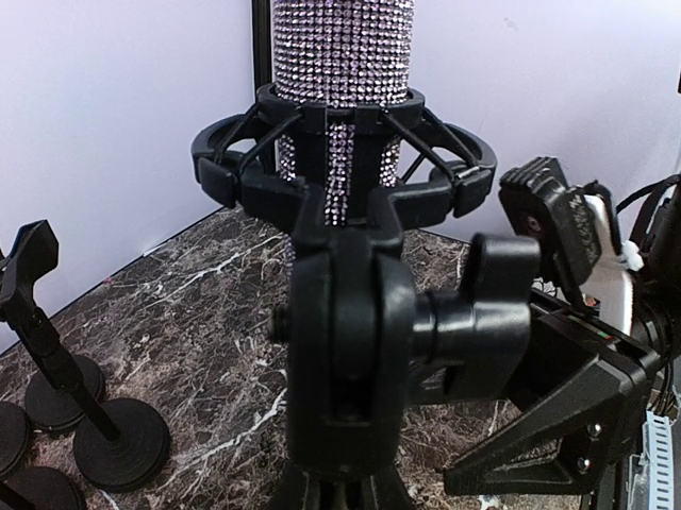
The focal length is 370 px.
pre-approach end effector alignment for the stand seen at (57,494) (centimetres; count right and down as positive): -26.0, 20.8
jaw tips to the stand seen at (57,494) forward along the approach axis (centimetres): 4.9
